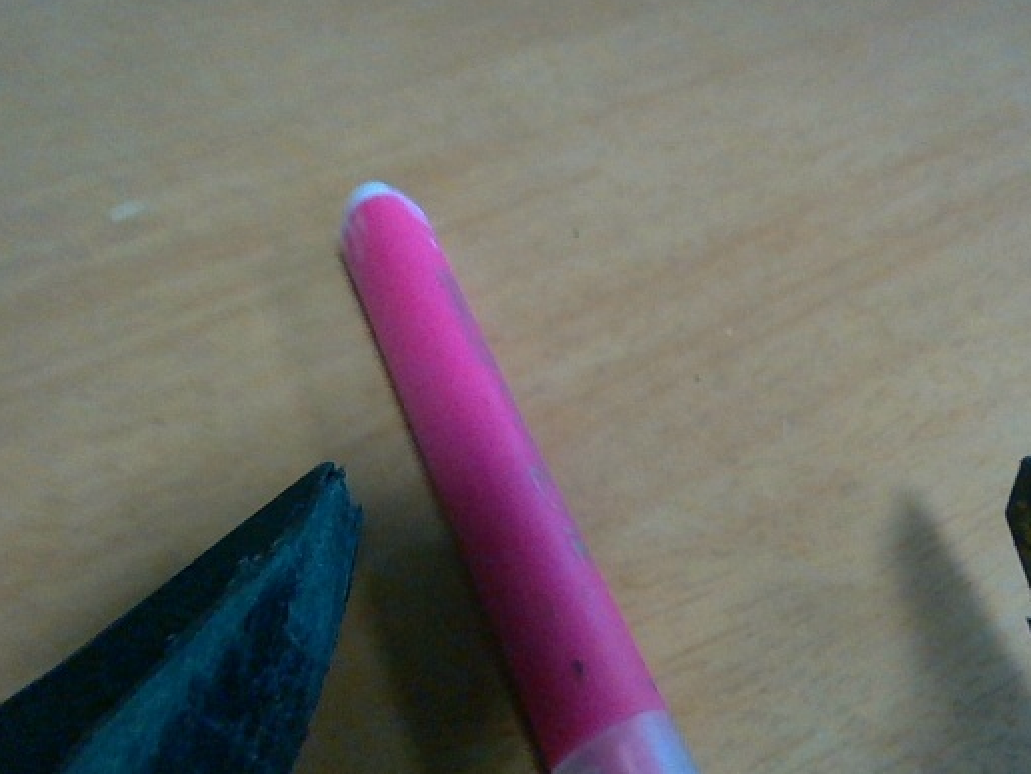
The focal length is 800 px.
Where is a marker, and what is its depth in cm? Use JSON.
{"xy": [616, 751], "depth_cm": 8.8}
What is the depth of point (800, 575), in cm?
11.2
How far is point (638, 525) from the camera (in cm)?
11.6
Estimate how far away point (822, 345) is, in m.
0.138
